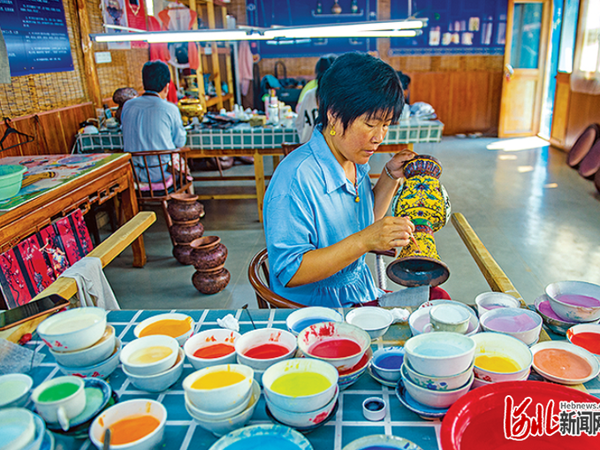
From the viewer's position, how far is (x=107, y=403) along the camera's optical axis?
0.87 meters

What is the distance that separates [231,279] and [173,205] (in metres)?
0.75

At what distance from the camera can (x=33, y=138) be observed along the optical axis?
140 inches

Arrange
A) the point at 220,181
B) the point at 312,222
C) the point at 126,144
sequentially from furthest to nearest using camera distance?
1. the point at 220,181
2. the point at 126,144
3. the point at 312,222

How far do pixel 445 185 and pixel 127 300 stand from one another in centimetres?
409

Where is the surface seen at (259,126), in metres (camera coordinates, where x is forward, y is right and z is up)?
(4.53, -0.41, 0.99)

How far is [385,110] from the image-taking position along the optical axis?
1.44 metres

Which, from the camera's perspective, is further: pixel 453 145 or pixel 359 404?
pixel 453 145

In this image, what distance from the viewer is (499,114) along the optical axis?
334 inches

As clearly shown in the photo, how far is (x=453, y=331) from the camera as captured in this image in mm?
1079

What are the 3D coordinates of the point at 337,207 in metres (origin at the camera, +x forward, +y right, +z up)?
(1.63, 0.13, 0.06)

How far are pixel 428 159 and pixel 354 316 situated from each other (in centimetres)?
65

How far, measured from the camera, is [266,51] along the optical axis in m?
9.05

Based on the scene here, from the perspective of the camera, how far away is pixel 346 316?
4.13ft

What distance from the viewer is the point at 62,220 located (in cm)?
259

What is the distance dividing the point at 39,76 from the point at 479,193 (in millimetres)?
4573

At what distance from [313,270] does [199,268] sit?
6.01ft

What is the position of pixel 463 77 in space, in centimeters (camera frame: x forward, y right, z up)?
(860, 310, 280)

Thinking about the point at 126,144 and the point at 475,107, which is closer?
the point at 126,144

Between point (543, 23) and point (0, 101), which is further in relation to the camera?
point (543, 23)

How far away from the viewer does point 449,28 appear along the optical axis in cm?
843

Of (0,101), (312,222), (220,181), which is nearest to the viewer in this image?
(312,222)

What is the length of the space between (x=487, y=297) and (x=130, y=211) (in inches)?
115
